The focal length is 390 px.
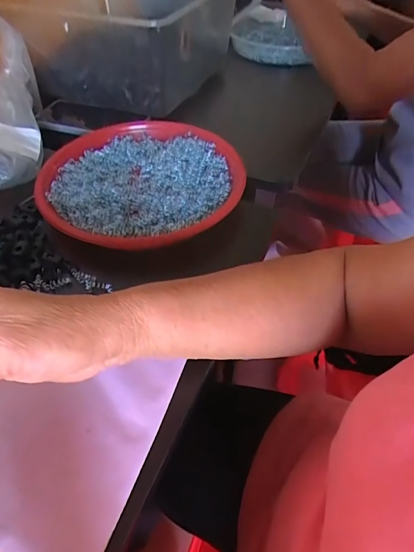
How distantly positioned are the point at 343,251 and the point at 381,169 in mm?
513

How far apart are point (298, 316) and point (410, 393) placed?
100 mm

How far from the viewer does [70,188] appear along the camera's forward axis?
1.485ft

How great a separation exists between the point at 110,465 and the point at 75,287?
0.581 ft

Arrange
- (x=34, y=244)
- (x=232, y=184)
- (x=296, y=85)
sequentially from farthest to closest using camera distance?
(x=296, y=85), (x=232, y=184), (x=34, y=244)

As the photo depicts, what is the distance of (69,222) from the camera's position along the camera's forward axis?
416 mm

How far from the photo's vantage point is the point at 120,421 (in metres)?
0.288

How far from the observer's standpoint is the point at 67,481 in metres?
0.264

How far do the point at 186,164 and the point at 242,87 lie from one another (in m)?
0.430

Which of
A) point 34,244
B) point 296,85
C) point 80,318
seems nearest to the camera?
point 80,318

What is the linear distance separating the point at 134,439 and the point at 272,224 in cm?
33.4

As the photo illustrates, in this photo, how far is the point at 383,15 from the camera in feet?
2.288

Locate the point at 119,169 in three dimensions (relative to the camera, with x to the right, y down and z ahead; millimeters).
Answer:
(-110, -134, 493)

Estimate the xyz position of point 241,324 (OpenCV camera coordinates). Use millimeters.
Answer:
(25, 36, 288)

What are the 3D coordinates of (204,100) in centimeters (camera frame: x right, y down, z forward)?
(-0.7, -41.2, 91.9)

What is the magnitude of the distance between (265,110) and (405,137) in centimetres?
30.5

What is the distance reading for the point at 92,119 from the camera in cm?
62.6

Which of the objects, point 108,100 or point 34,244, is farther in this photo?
point 108,100

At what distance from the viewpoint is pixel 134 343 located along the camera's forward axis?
9.94 inches

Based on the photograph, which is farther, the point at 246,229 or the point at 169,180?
the point at 246,229

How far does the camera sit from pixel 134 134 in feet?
1.727

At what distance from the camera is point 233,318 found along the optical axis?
287 mm

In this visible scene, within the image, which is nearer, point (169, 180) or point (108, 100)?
point (169, 180)
